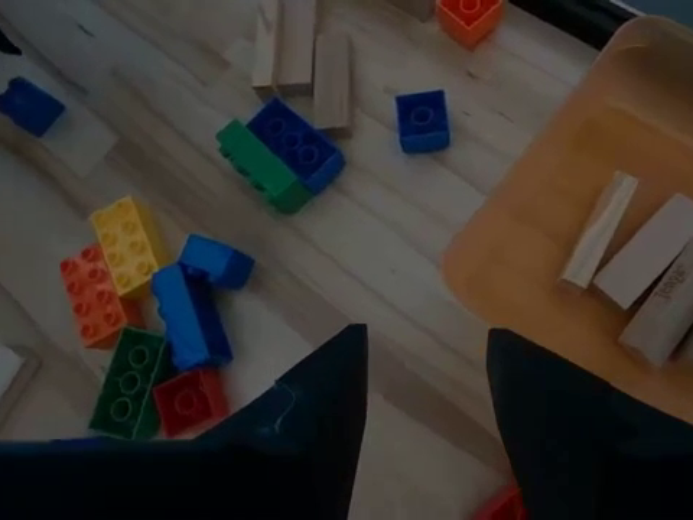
Q1. In pixel coordinates where y counts downward from the top row, which of the small blue block located at (423, 130) or the long wooden block located at (680, 218) has the larger y value?
A1. The long wooden block.

Q2. With the origin at the small blue block located at (423, 130) and x increasing to the left in the image, is the small blue brick located at (302, 146)'s x coordinate negative or positive?
A2. Positive.

Q3. Printing this photo line by line beginning at the top, would the long wooden block located at (680, 218) start printing earlier than the small blue block located at (423, 130)?
A3. No.

Q4. Which side of the long wooden block located at (680, 218) would I tap, left or right as seen in the image, to move it farther from the small blue block located at (423, 130)?
A4. Left.

Q5. To slide the orange tray located at (680, 116) toward the centre of the photo, which side of it should I push, right or left?
A5. Right.

Q6. If the photo were flipped horizontally, which side would the long wooden block located at (680, 218) be on, left or right?
A6. Left.

